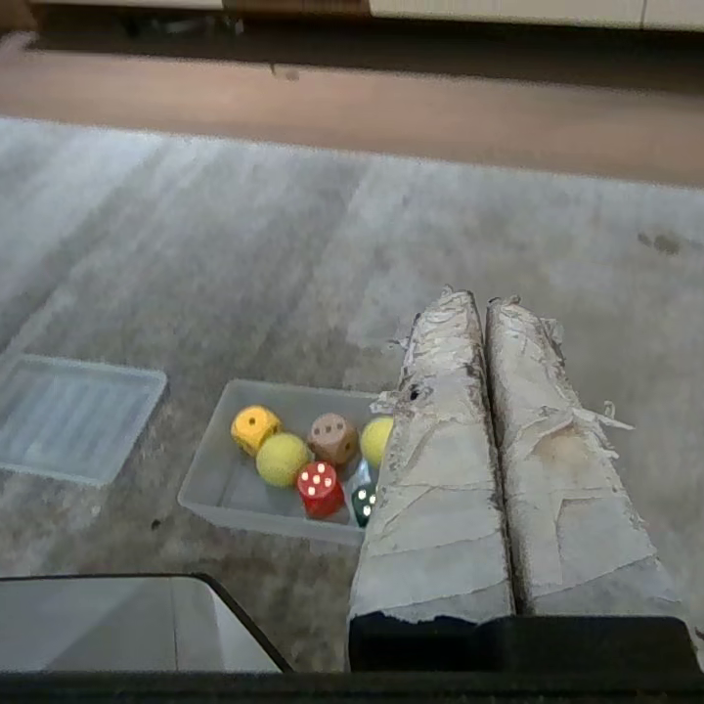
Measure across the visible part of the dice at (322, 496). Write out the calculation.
True size ≈ 7.0 cm
Edge pixels: (311, 463), (329, 516)
Apparent size = √((329 − 311)² + (516 − 463)²) = 56 px
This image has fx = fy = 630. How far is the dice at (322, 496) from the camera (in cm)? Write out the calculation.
Distance = focal length × true size / apparent size = 630 × 7.0 / 56 = 78.8 cm
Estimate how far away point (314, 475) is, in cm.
75.9
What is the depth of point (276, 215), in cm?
116.1
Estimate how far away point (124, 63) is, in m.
1.612
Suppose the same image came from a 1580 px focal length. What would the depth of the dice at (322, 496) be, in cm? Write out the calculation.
Distance = focal length × true size / apparent size = 1580 × 7.0 / 56 = 197.5 cm
